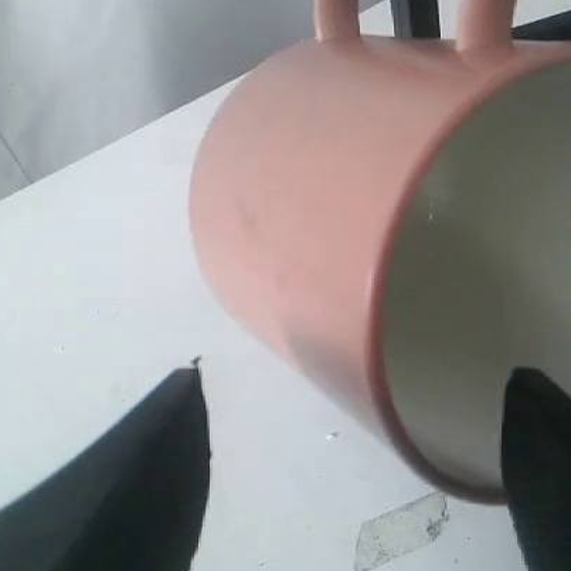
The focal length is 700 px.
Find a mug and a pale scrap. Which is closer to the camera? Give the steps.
Mug: at (308, 223), depth ≈ 11.6 cm
Pale scrap: at (400, 532), depth ≈ 32.9 cm
Depths: 11.6 < 32.9
Answer: mug
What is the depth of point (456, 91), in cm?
10.6
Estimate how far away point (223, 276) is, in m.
0.15
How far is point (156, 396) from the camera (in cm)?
10.4
